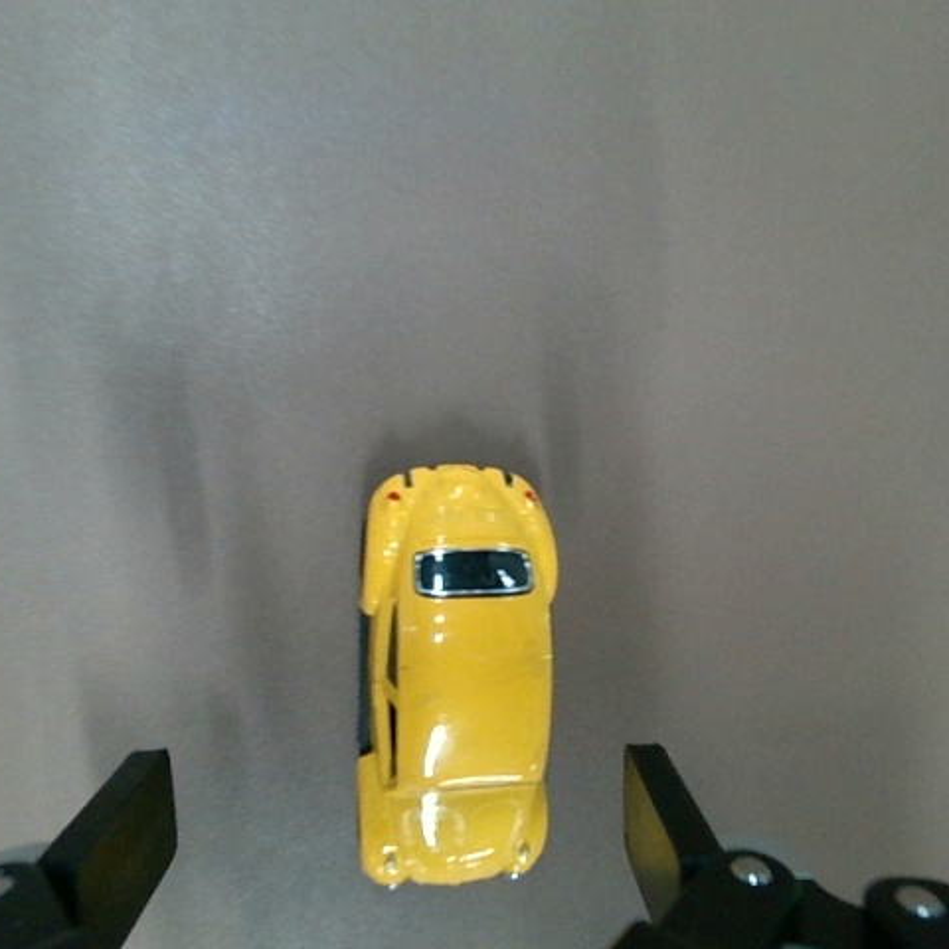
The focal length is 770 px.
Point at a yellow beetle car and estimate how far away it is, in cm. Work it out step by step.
Pixel: (457, 538)
Edge pixels: (455, 883), (460, 466)
Apparent span = √((460 - 455)² + (883 - 466)²) = 417 px
Real span ≈ 10.5 cm
Distance from the camera = focal length × real span / apparent span = 770 × 10.5 / 417 = 19.4 cm
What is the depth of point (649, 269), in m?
0.202
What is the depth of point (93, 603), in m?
0.189
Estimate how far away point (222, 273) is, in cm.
18.4
